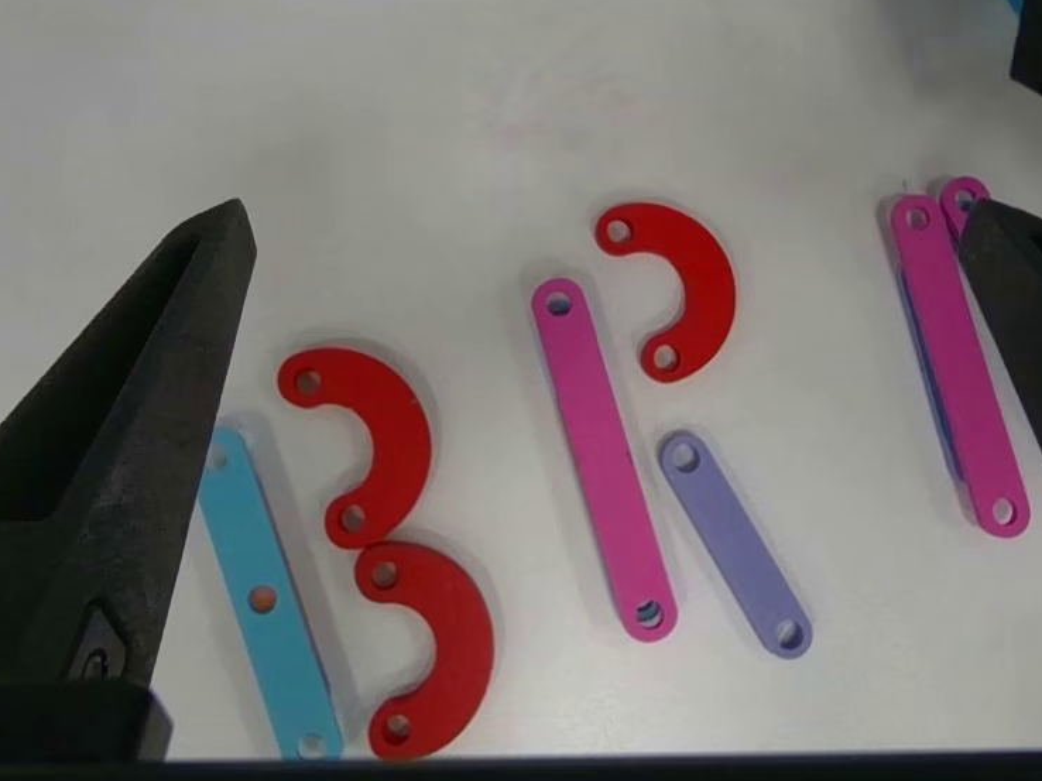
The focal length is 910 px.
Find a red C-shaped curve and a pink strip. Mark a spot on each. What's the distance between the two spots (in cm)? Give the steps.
Red C-shaped curve: at (342, 377), depth ≈ 32.5 cm
Pink strip: at (561, 311), depth ≈ 33.9 cm
Gap in the image plane ≈ 8.2 cm
Depth gap = 33.9 − 32.5 = 1.4 cm
Total distance = √(gap in the image plane² + depth gap²) = √(8.2² + 1.4²) = 8.3 cm
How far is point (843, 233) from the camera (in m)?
0.356
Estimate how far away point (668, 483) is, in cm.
33.3
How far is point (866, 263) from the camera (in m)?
0.354
